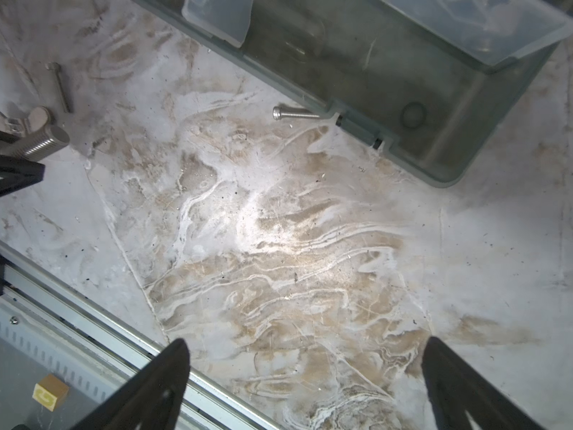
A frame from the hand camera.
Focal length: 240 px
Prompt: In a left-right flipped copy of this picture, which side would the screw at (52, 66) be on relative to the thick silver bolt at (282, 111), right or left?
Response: right

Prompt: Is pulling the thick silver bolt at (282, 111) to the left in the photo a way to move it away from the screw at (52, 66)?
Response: no

